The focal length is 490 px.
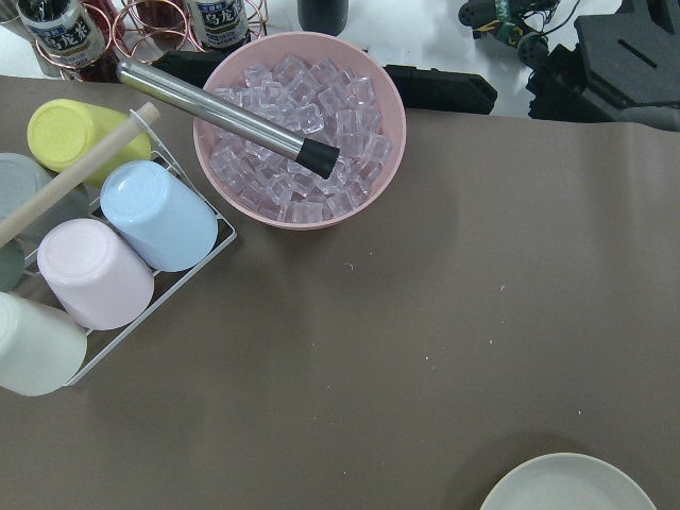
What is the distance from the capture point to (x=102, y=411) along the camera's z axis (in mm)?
490

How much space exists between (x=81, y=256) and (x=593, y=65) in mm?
575

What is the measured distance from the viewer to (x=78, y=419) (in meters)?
0.49

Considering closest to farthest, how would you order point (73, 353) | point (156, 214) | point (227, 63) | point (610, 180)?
point (156, 214) → point (73, 353) → point (227, 63) → point (610, 180)

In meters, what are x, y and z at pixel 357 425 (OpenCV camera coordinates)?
(0.017, 0.169, 0.497)

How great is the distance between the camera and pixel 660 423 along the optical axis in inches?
20.10

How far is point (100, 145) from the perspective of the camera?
1.203ft

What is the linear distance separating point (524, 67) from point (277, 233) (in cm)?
45.0

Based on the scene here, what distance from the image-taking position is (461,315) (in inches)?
20.73

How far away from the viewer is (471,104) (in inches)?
22.60

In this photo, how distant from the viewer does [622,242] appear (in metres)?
0.55

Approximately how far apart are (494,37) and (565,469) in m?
0.58

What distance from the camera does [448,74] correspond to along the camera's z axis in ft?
1.76

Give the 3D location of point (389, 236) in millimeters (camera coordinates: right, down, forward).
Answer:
(54, -24, 542)

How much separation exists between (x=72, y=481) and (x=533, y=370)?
18.61 inches

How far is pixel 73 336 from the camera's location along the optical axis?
0.41m

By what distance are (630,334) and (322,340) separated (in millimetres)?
331

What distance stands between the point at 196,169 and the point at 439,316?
12.28 inches

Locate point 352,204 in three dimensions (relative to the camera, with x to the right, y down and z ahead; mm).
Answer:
(12, -53, 490)

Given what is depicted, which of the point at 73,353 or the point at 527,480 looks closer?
the point at 73,353

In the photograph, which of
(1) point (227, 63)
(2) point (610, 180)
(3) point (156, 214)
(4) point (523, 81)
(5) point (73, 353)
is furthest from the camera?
(4) point (523, 81)

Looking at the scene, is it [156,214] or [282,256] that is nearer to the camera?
[156,214]

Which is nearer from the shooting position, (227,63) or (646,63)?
(227,63)
